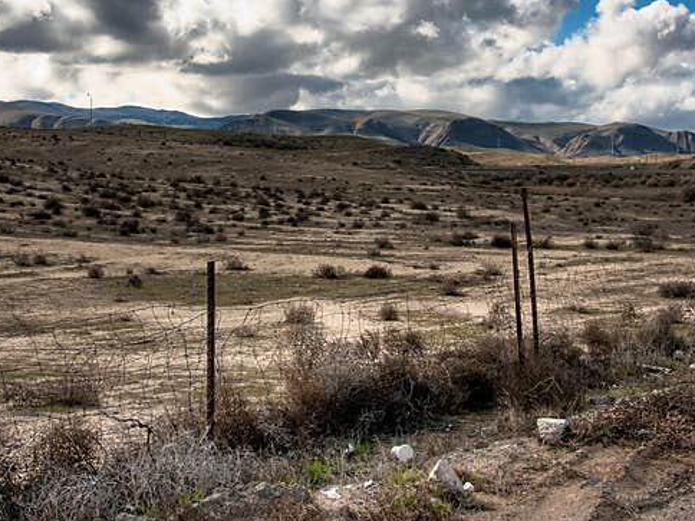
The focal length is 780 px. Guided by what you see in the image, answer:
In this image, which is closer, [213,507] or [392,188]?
[213,507]

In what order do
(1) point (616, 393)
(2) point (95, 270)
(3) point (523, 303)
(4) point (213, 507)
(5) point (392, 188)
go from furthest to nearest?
(5) point (392, 188) > (2) point (95, 270) > (3) point (523, 303) > (1) point (616, 393) > (4) point (213, 507)

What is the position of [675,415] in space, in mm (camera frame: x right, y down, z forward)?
(4059, 1902, 9978)

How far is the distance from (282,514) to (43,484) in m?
2.43

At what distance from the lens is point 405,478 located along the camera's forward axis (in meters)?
8.11

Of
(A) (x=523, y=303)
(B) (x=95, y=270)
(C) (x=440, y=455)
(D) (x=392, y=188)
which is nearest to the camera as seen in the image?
(C) (x=440, y=455)

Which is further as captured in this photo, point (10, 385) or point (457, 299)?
point (457, 299)

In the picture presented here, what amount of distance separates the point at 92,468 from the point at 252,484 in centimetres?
163

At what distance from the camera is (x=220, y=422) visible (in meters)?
9.28

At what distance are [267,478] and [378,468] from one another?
46.6 inches

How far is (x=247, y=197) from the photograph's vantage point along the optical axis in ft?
204

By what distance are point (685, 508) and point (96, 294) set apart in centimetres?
1856

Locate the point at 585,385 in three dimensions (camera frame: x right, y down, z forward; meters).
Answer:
(3.51, 1.83, 11.86)

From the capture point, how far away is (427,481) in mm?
7955

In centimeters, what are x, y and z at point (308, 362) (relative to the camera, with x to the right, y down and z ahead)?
(-53, 134, 1058)

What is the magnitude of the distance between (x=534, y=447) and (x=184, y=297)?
577 inches

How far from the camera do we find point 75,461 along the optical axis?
803cm

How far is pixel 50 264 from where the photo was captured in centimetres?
2849

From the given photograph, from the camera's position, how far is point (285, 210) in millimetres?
53216

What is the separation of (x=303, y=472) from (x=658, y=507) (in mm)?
3511

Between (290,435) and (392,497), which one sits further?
(290,435)

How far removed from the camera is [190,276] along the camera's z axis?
26829 mm

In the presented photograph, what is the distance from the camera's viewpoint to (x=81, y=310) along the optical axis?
2008cm
